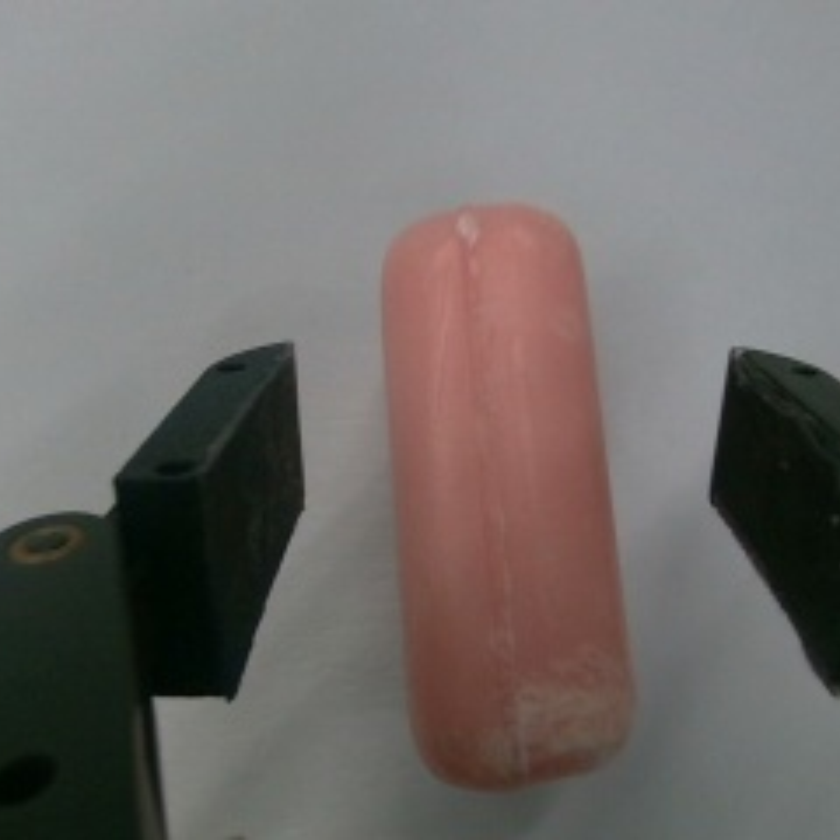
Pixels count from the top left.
Prompt: I'm about to grab the pink sausage at (505, 502). How wide is it?
Response: 2.8cm

Prompt: The pink sausage at (505, 502), length end to end?
Response: 7.6cm

Prompt: What depth would a depth sensor at the camera report for the pink sausage at (505, 502)?
Response: 9.8cm

